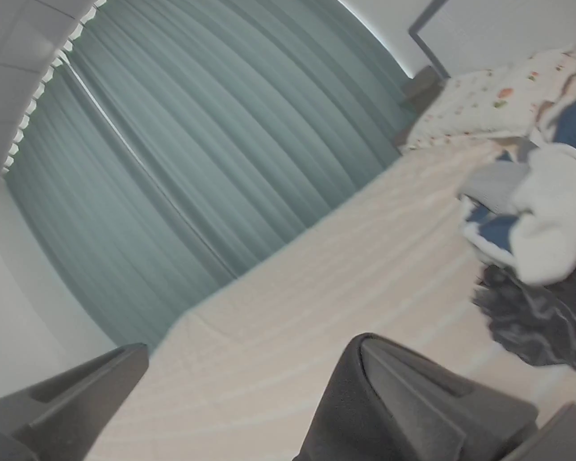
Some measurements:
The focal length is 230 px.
Assess if the spot at 301,80 is at a larger distance from the camera than the spot at 228,247. Answer: nope
Give the depth of the spot at 85,203 relative to the camera. Answer: around 4.7 ft
Let me know the depth of the spot at 367,128. Answer: around 4.3 ft
distance from camera to the spot at 53,306? Answer: around 4.6 ft
depth of the spot at 424,245 Answer: around 1.4 ft
What's the range from the camera to the spot at 296,76? Answer: around 4.1 ft
Find the real distance, not the image one, between the spot at 53,306 and the spot at 301,80. Answer: around 9.1 ft
So how far is the spot at 367,128 from the spot at 296,76? Answer: around 1.7 ft
